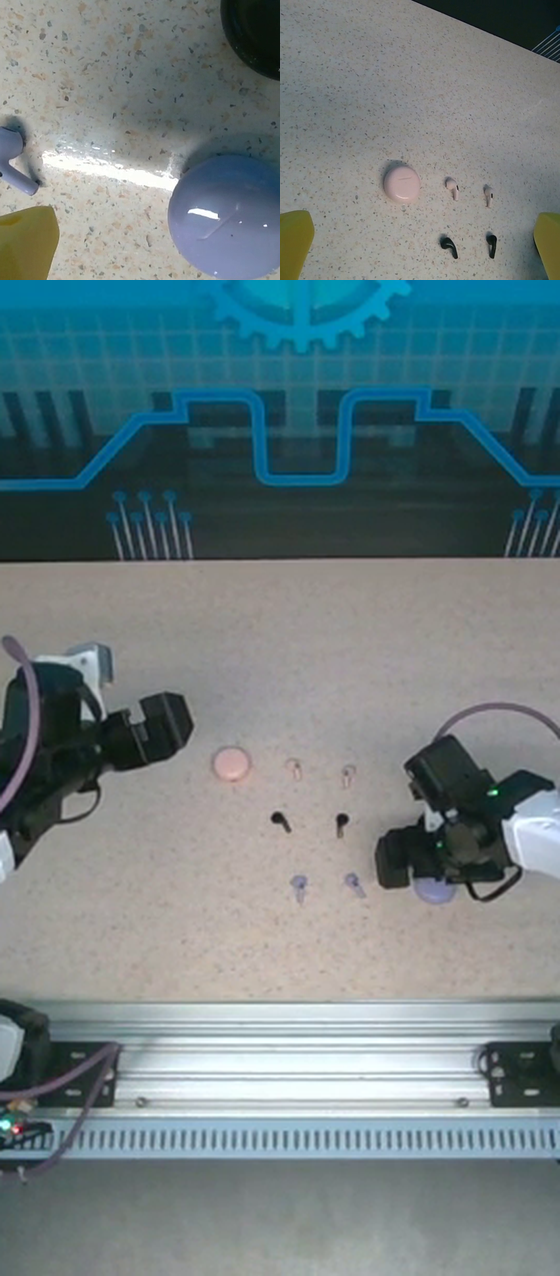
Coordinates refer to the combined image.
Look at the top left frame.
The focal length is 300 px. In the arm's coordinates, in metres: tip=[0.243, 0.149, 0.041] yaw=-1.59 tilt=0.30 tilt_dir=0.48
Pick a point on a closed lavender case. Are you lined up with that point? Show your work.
Closed lavender case: at (234, 217)
Going straight down, the gripper lands at: (193, 194)
Offset right in the image ~ 0.015 m
Offset up in the image ~ -0.007 m
Image right, in the arm's axes = (cos(yaw), sin(yaw)) = (cos(-1.59), sin(-1.59)) = (-0.019, -1.000)
Image up, in the arm's axes = (-sin(yaw), cos(yaw)) = (1.000, -0.019)
Move = offset right * image right + offset up * image up = 0.015 * (-0.019, -1.000) + (-0.007) * (1.000, -0.019) = (-0.007, -0.015) m
New position = tip + move = (0.243, 0.149) + (-0.007, -0.015) = (0.236, 0.134) m
Length of the move = sqrt((-0.007)**2 + (-0.015)**2) = 0.017 m
Lined up (within 0.02 m)? 0.017 < 0.02, so yes
